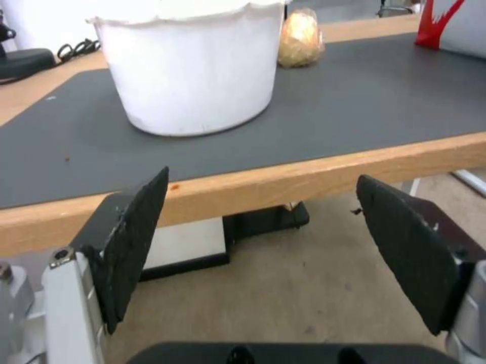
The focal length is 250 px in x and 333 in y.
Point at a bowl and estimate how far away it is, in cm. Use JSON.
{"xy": [192, 66], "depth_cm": 22.9}
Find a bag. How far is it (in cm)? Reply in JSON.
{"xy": [455, 20], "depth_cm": 40.3}
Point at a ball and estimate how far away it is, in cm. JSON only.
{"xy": [300, 37], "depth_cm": 40.9}
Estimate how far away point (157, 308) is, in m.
1.017
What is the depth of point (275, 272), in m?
1.099
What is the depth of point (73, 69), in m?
0.559
